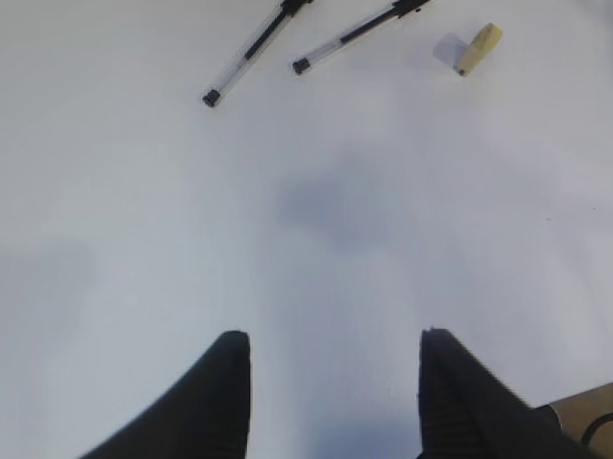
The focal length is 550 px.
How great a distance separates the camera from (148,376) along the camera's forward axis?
317mm

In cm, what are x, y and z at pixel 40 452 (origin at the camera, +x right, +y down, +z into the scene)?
(-14.2, 12.0, 30.3)

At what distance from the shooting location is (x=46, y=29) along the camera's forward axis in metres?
0.343

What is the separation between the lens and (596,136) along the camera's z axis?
38.3 cm

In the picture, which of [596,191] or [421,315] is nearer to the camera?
[421,315]

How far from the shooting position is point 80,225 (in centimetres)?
32.6

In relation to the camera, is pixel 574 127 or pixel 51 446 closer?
pixel 51 446

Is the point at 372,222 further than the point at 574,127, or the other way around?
the point at 574,127

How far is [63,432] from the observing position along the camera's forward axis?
306mm

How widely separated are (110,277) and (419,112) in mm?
222

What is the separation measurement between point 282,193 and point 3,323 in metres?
0.172

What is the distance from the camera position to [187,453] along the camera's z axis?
0.075 meters

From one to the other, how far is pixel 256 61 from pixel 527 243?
21.6cm

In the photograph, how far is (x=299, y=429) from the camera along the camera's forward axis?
32.3 centimetres

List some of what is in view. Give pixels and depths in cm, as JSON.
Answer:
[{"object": "pens", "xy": [265, 38], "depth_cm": 35.8}]

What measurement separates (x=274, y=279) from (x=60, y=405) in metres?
0.135

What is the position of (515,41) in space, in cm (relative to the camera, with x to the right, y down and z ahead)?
(14.9, -13.4, 38.6)

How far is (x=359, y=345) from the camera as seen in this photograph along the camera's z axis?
0.336m
